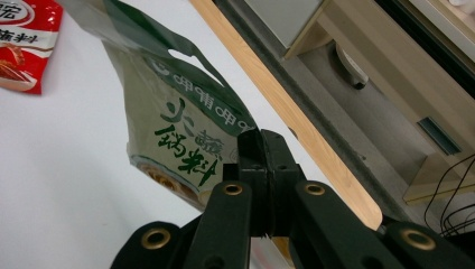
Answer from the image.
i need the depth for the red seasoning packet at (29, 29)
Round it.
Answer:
approximately 14 inches
